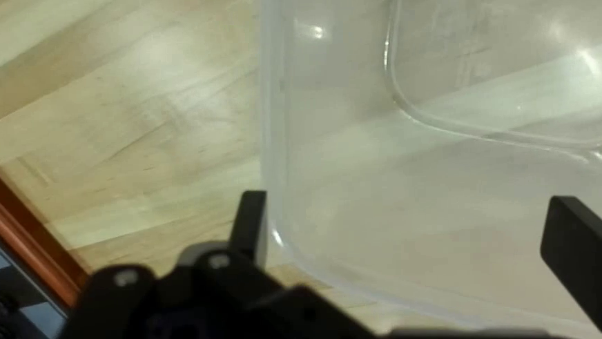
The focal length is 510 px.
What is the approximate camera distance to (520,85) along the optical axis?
22.4cm

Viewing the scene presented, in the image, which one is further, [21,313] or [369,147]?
[21,313]

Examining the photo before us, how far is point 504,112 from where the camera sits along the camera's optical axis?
9.16 inches

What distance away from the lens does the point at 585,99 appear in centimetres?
22.0

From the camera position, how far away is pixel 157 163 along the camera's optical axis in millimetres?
308

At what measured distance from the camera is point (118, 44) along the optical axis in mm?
267

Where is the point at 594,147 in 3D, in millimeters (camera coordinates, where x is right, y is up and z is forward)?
(136, 10, 231)

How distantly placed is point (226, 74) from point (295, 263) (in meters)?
0.13

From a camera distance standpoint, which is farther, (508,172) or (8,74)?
(8,74)

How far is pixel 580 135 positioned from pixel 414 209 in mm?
90

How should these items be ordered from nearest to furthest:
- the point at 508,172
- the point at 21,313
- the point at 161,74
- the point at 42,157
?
the point at 508,172 → the point at 161,74 → the point at 42,157 → the point at 21,313

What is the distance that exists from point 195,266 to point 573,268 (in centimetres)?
10.4

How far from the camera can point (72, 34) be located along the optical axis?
27.1 cm

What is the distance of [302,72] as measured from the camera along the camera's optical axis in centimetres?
24.8

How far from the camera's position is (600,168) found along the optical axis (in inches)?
9.29

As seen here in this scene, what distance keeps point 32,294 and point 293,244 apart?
0.22 meters

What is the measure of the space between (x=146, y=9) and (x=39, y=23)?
68mm

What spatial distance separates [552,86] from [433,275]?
0.436ft

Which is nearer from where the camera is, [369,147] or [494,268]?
[369,147]

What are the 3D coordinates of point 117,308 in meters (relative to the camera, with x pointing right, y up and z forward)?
(-0.034, -0.026, 0.097)

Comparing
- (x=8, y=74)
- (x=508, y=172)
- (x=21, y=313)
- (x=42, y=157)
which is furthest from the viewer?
(x=21, y=313)

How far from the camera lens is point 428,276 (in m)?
0.30

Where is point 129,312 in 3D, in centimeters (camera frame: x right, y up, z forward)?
(-3.2, -2.6, 9.6)
